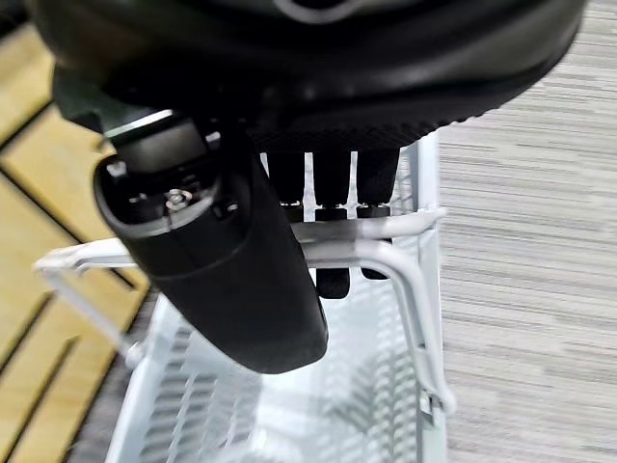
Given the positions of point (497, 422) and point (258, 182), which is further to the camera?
point (497, 422)

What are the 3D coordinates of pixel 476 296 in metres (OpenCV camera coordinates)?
(0.397, 0.130, 0.686)

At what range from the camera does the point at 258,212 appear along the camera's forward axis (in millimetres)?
60

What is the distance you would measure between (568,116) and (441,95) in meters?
1.432

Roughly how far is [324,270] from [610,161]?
49.48 inches

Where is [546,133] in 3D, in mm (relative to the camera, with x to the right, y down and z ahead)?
(827, -373, 1009)

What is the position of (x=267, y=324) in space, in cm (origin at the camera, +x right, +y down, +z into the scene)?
(-1.1, 2.2, 7.7)

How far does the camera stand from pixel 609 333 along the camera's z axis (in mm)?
613

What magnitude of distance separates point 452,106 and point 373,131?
0.016m

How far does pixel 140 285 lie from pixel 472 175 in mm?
981

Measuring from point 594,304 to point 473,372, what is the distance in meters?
0.339

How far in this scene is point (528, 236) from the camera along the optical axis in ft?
2.526

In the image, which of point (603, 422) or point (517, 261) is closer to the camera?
point (603, 422)

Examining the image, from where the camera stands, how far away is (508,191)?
86.8 centimetres

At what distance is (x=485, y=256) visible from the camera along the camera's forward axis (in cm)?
74.7

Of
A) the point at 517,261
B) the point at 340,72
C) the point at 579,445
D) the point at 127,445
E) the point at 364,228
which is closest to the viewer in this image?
the point at 340,72

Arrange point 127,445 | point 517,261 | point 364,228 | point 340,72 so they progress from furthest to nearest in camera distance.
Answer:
point 517,261 > point 127,445 > point 364,228 > point 340,72

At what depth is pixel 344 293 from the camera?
0.445 ft

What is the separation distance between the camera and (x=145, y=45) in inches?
1.72

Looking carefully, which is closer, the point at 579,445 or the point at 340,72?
the point at 340,72

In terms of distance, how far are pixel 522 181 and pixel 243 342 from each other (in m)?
1.069

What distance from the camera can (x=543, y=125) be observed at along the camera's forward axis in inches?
40.72

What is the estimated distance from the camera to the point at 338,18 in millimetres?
45
